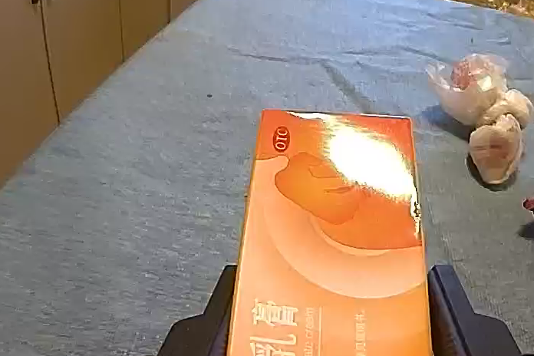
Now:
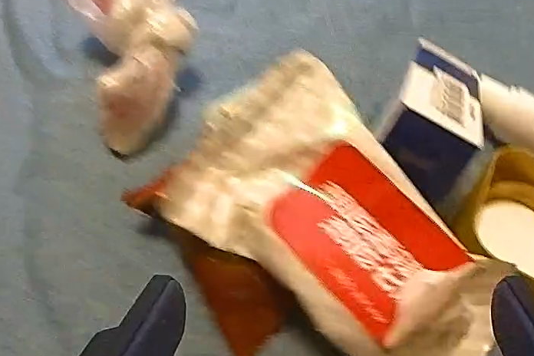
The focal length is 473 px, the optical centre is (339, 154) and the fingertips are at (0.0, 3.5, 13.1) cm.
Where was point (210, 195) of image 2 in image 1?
out of view
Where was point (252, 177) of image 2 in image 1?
out of view
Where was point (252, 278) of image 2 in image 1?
out of view
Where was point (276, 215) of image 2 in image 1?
out of view
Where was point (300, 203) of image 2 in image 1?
out of view
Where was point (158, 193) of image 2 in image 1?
out of view
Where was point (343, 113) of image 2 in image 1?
out of view
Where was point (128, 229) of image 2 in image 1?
[506, 231]
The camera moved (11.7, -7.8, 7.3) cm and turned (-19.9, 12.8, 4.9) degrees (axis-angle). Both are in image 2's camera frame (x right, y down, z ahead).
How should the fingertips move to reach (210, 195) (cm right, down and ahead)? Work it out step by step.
Same point in image 1: out of view, so can't triangulate
Estimated depth ≈ 14.5 cm
Right of the camera ≈ -4.1 cm
Down from the camera ≈ 1.3 cm
Offset = (right, down, depth) - fingertips = (-4.1, 1.3, 14.5) - (0.0, 3.5, 13.1) = (-4.1, -2.2, 1.4) cm
Between the fingers? no
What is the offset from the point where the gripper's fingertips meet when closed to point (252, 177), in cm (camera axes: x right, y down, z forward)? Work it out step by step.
Same point in image 1: out of view, so can't triangulate
Estimated depth ≈ 14.9 cm
Right of the camera = (x - centre x) * depth / focal length = (252 - 339) * 14.9 / 473 = -2.7 cm
Down from the camera = (y - centre y) * depth / focal length = (177 - 154) * 14.9 / 473 = 0.7 cm
Offset = (right, down, depth) - fingertips = (-2.7, 0.7, 14.9) - (0.0, 3.5, 13.1) = (-2.7, -2.8, 1.8) cm
Between the fingers? no
